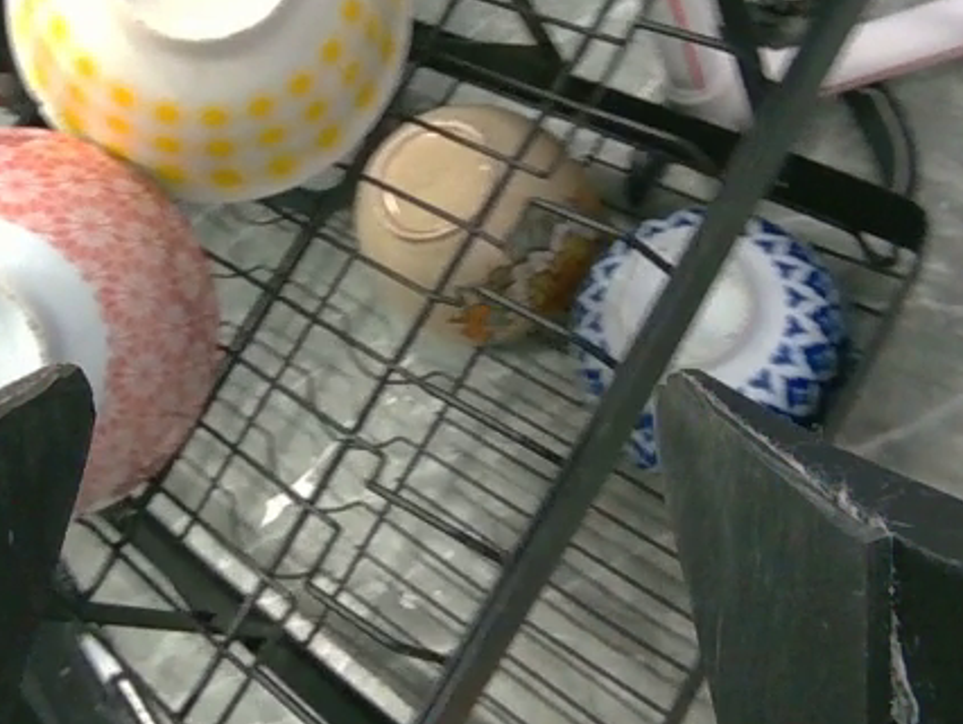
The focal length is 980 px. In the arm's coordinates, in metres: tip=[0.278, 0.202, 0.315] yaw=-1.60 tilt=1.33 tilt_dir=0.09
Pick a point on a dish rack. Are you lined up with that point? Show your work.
Dish rack: at (374, 614)
Where the gripper would land if lowered straight down: (709, 596)
Gap right in the image ≈ -0.154 m
Gap up in the image ≈ -0.001 m
Image right, in the arm's axes = (cos(yaw), sin(yaw)) = (cos(-1.60), sin(-1.60)) = (-0.029, -1.000)
Image up, in the arm's axes = (-sin(yaw), cos(yaw)) = (1.000, -0.029)
Move = gap right × image right + gap up × image up = -0.154 × (-0.029, -1.000) + (-0.001) × (1.000, -0.029) = (0.003, 0.154) m
Goal = tip + move = (0.278, 0.202) + (0.003, 0.154) = (0.281, 0.356) m
Distance to move = √(0.003² + 0.154²) = 0.154 m
Lined up (within 0.02 m)? 0.154 ≥ 0.02, so no
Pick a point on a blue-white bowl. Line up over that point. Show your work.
Blue-white bowl: at (767, 342)
Where the gripper would land if lowered straight down: (709, 596)
Gap right in the image ≈ 0.042 m
Gap up in the image ≈ 0.079 m
Image right, in the arm's axes = (cos(yaw), sin(yaw)) = (cos(-1.60), sin(-1.60)) = (-0.029, -1.000)
Image up, in the arm's axes = (-sin(yaw), cos(yaw)) = (1.000, -0.029)
Move = gap right × image right + gap up × image up = 0.042 × (-0.029, -1.000) + 0.079 × (1.000, -0.029) = (0.078, -0.044) m
Goal = tip + move = (0.278, 0.202) + (0.078, -0.044) = (0.356, 0.158) m
Distance to move = √(0.078² + (-0.044)²) = 0.090 m
Already lined up (within 0.02 m)? 0.090 ≥ 0.02, so no
